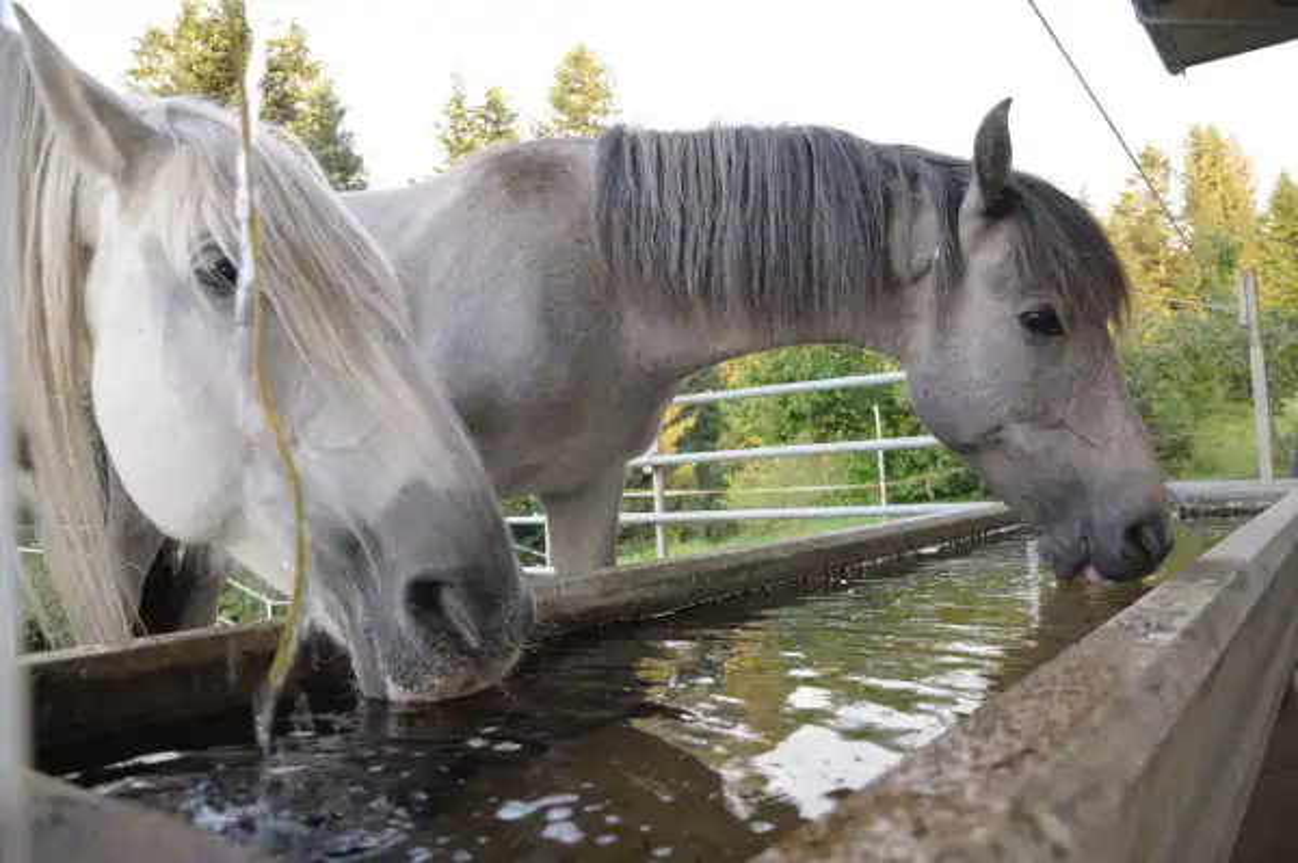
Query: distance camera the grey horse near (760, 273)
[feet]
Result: 7.4 ft
